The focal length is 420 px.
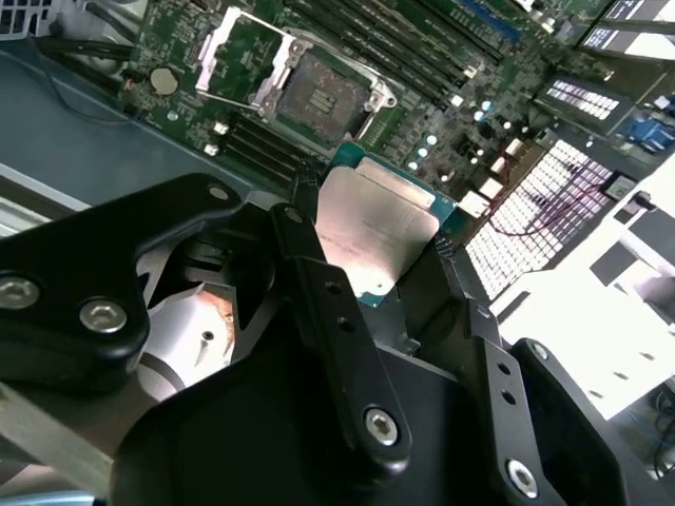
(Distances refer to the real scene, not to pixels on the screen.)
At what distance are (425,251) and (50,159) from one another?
24.0 centimetres

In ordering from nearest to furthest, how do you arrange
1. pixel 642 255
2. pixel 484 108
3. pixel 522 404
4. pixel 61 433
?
pixel 61 433 < pixel 522 404 < pixel 484 108 < pixel 642 255

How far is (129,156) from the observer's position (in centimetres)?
30.2

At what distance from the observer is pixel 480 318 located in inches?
4.47

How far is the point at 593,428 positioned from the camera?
86 mm

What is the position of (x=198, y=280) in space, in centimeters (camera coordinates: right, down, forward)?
(-3.3, 0.7, 10.2)

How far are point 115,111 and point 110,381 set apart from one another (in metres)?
0.333

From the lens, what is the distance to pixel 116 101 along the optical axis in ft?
1.108

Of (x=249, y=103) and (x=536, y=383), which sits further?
(x=249, y=103)

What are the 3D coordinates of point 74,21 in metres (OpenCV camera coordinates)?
(-0.202, -0.178, 0.320)

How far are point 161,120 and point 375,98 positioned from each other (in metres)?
0.175

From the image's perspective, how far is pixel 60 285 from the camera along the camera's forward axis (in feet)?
0.210

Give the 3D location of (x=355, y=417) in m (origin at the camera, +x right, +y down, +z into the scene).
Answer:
(0.003, 0.024, 0.060)

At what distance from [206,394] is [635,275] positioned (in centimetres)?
49.7

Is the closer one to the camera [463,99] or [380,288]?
[380,288]

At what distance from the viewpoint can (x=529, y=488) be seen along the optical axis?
0.214 feet

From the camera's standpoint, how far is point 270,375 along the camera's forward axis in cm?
7.0

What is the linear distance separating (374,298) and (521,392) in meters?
0.075

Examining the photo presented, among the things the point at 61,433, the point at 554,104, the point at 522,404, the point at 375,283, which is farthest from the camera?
the point at 554,104

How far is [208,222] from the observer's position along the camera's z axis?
3.83 inches

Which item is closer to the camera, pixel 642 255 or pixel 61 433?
pixel 61 433

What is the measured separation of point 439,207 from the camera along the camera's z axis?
140 millimetres

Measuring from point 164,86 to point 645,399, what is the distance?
2.226 m
